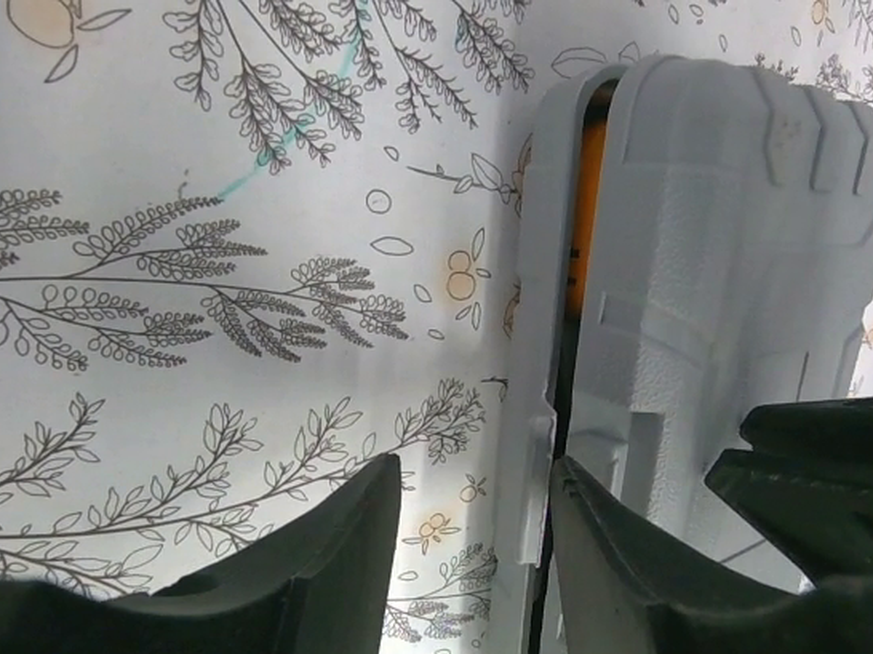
> gap between jaw tips and the grey hinged plastic case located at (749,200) (inches)?
3.5 in.
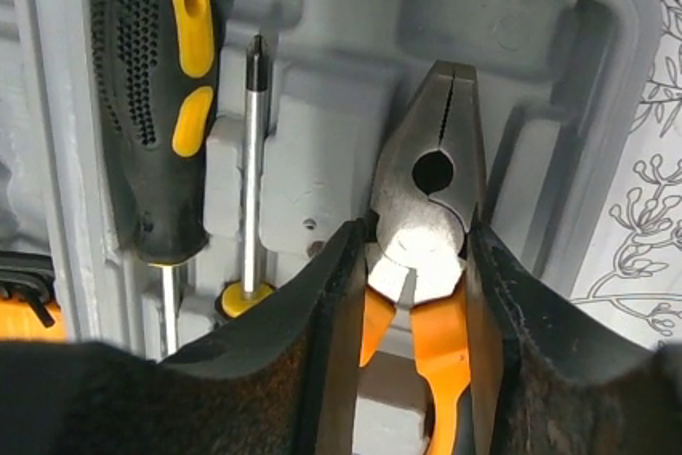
> gap between jaw tips and the black-and-yellow screwdriver (inches)?
2.9 in.
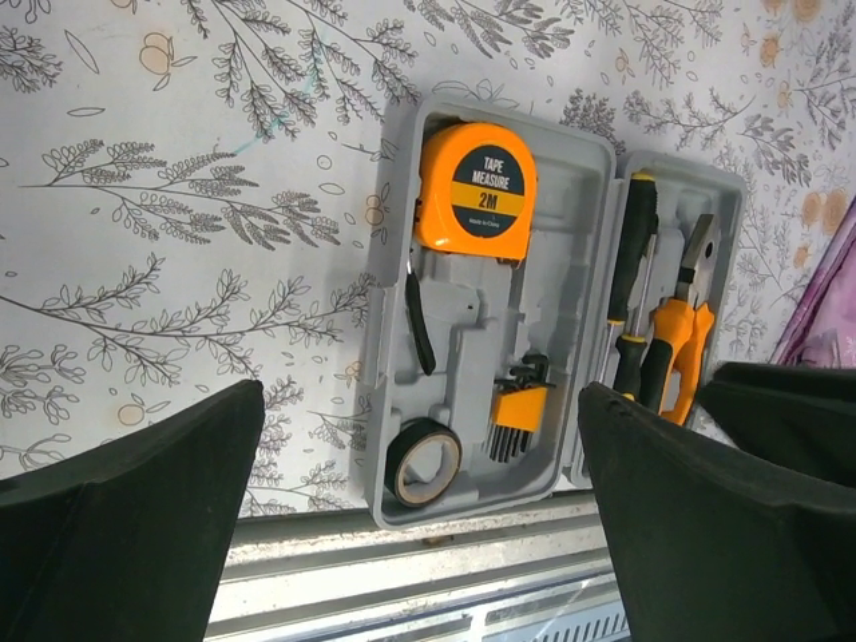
> gap between jaw tips and the orange-handled pliers (inches)?
9.4 in.
